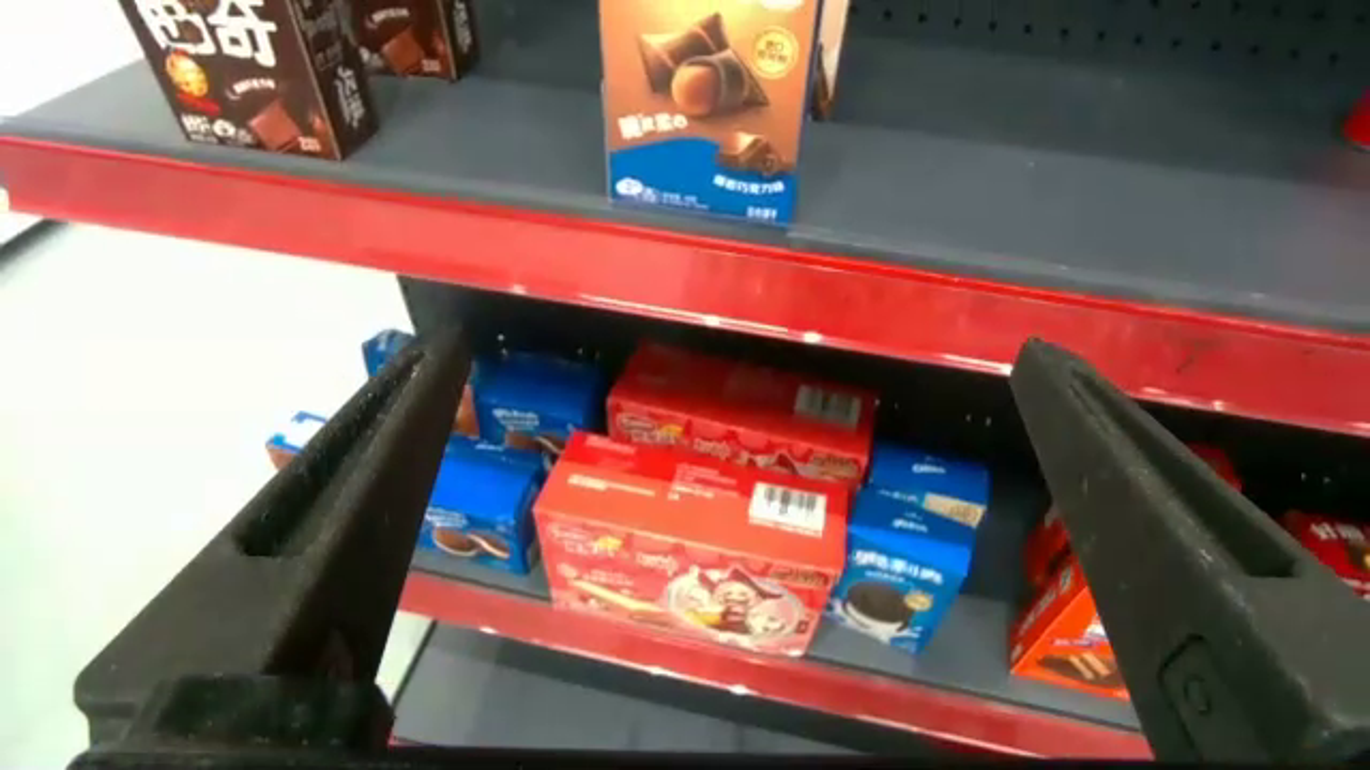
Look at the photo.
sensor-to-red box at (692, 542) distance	51.8 cm
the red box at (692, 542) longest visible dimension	23.0 cm
